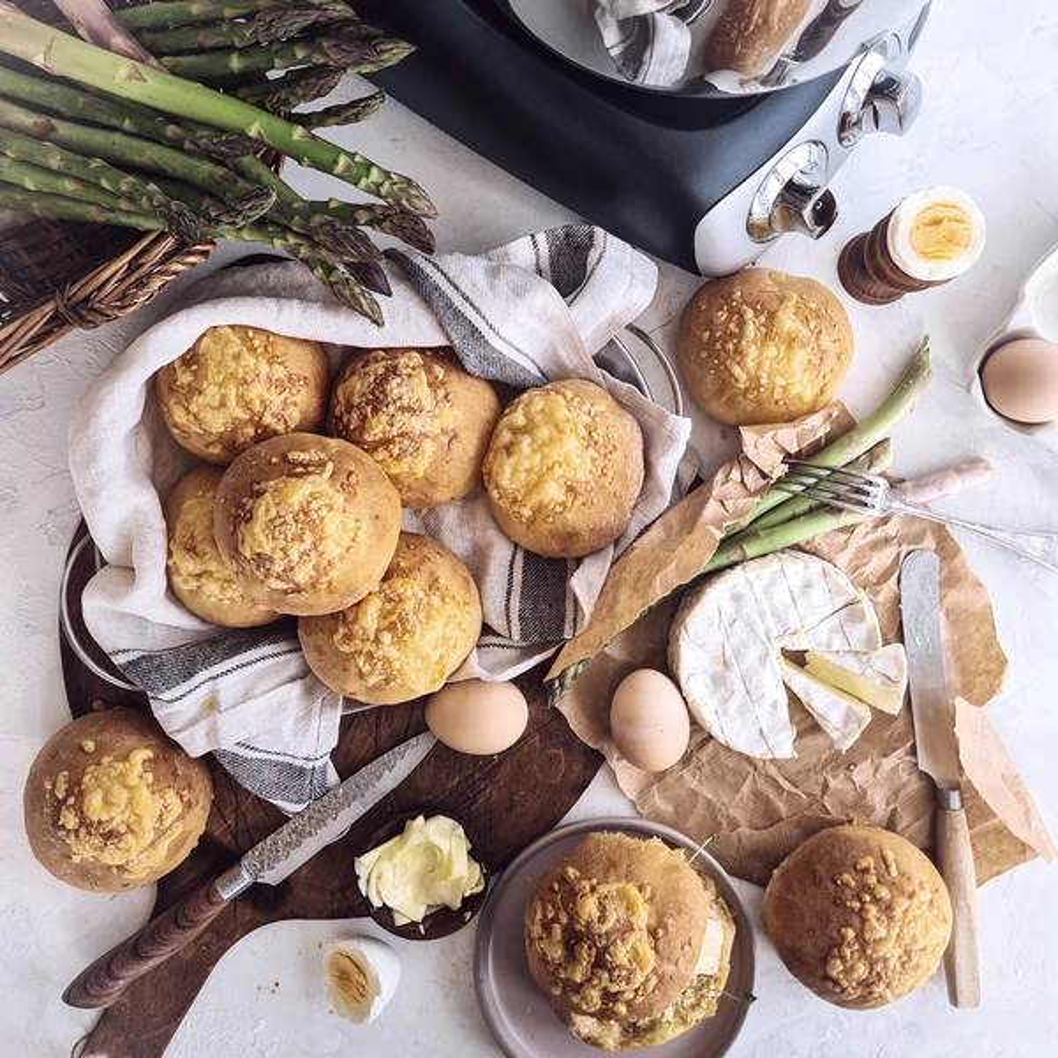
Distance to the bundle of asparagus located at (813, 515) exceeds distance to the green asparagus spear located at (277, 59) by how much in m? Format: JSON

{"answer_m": 0.124}

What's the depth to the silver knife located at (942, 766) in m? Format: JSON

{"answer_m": 0.874}

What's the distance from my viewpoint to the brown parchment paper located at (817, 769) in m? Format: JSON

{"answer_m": 0.882}

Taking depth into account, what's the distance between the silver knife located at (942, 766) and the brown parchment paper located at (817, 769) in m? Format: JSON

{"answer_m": 0.070}

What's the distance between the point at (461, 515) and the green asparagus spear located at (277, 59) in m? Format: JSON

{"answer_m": 0.256}

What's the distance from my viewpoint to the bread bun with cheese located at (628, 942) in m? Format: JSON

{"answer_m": 0.807}

